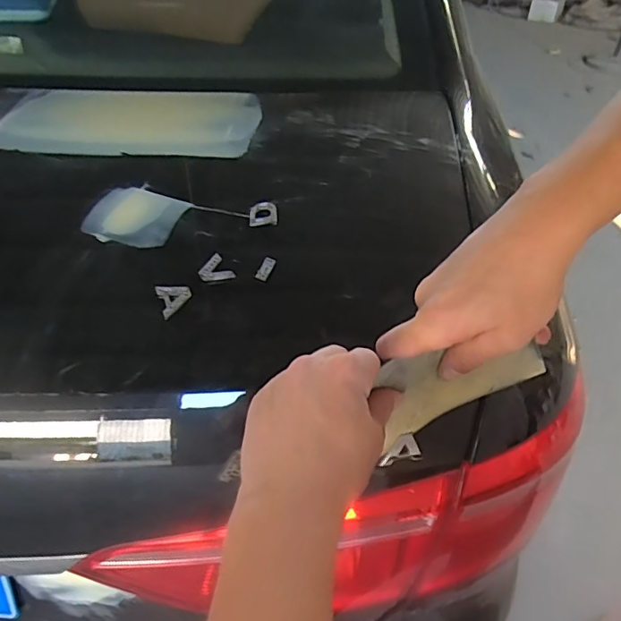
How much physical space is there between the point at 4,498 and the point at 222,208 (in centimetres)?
29.7

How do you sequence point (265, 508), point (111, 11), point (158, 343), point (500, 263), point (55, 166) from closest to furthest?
point (265, 508) → point (500, 263) → point (158, 343) → point (55, 166) → point (111, 11)

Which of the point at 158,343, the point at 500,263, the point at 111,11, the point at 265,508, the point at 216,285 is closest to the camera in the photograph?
the point at 265,508

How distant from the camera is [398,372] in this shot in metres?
0.32

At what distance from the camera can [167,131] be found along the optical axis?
512 millimetres

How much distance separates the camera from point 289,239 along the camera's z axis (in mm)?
418

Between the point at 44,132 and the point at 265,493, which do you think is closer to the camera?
the point at 265,493

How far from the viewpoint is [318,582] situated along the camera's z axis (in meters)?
0.20

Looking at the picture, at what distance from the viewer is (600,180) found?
26.1 centimetres

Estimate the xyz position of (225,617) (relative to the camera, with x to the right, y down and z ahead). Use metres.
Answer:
(-0.031, 0.113, 0.183)

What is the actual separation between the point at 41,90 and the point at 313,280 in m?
0.41

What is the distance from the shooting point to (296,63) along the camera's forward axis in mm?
615

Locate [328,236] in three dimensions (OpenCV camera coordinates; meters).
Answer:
(0.016, -0.063, 0.428)

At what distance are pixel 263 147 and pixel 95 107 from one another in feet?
0.65

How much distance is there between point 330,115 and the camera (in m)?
0.56

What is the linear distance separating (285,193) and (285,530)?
31.5cm

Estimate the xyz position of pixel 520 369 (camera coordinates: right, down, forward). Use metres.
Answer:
(0.144, 0.040, 0.343)

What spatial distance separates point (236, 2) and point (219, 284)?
0.59m

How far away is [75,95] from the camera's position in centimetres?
55.5

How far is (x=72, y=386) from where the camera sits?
320mm

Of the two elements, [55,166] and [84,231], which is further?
[55,166]

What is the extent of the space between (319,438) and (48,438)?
281 millimetres

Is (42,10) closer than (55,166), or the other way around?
(55,166)
